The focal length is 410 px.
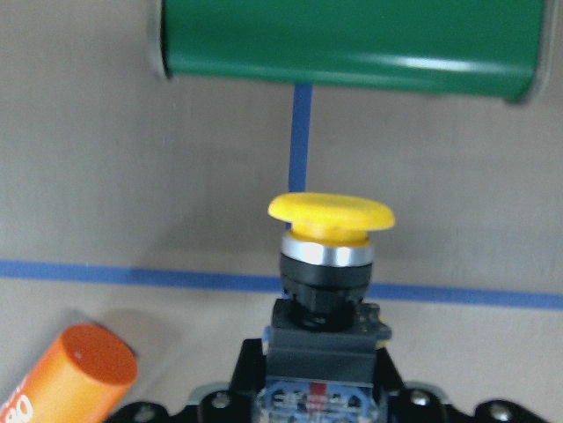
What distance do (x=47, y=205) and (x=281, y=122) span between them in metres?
0.140

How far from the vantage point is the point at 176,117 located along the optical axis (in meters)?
0.228

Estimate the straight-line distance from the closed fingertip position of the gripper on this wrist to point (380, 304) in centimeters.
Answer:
9.5

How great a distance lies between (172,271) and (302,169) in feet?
0.313

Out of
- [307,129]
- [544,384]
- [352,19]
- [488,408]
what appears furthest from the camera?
[544,384]

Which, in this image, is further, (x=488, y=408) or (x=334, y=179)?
(x=334, y=179)

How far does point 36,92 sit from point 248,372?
0.195 metres

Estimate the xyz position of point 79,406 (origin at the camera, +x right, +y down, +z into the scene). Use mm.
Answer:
(-100, 95, 198)

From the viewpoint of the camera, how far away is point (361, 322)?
0.416 ft

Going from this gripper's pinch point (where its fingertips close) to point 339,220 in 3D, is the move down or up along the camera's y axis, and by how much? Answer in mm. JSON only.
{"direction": "up", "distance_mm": 56}

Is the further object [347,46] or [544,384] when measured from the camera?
[544,384]

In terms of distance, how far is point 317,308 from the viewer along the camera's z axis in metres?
0.116

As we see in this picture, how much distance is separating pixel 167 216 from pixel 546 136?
0.745 ft

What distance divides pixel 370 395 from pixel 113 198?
0.569ft

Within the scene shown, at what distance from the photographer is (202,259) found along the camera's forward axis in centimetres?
23.6

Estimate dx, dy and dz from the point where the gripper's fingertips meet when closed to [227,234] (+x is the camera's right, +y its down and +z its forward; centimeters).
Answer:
(-4.5, -4.5, 7.5)

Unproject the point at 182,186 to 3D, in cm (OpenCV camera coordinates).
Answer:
(-5.8, -1.4, 23.2)

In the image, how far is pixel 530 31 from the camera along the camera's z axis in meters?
0.163

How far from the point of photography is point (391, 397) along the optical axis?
117 mm

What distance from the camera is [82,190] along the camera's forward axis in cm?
22.9

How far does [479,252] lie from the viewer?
24.4 centimetres

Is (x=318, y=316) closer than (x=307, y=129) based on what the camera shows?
Yes

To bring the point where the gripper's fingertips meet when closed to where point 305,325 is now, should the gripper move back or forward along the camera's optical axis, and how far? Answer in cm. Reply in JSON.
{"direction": "back", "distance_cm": 4.3}

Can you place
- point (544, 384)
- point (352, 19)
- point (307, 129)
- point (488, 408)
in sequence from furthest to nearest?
point (544, 384) → point (307, 129) → point (352, 19) → point (488, 408)

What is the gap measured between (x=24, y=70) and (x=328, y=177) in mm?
178

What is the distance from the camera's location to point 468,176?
24.0 centimetres

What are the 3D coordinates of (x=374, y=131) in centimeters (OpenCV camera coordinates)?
(5.1, -4.5, 23.4)
